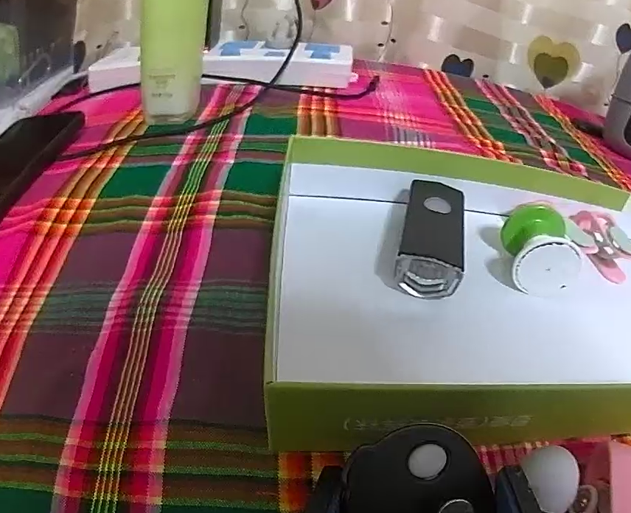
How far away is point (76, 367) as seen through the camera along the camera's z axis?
152 millimetres

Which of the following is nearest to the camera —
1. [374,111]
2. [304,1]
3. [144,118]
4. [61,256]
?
[61,256]

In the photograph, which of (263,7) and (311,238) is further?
(263,7)

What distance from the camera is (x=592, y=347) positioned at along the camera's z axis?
171 millimetres

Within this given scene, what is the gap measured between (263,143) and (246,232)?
9.7 cm

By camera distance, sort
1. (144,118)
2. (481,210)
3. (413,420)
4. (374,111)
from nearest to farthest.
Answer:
(413,420), (481,210), (144,118), (374,111)

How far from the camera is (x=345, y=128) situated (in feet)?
1.037

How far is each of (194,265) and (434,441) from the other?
132mm

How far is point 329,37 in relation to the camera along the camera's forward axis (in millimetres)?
503

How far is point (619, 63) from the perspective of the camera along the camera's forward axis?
47.7 cm

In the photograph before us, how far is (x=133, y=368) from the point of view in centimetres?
15.2

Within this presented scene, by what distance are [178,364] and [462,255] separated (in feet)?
0.385

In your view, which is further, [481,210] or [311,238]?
[481,210]

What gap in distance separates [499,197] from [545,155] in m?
0.139

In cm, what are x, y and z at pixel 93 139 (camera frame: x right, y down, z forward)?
(-16.5, -9.2, 29.9)

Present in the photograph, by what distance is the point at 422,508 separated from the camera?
9.3cm

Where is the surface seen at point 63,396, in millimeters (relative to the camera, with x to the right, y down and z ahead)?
(-94, 43, 142)

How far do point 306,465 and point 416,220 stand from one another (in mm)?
113

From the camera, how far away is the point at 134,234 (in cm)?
21.3

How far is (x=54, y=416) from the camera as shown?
0.135 meters

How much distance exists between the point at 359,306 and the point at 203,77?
0.946ft

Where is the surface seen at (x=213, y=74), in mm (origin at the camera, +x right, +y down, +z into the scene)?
(-98, -166, 383)
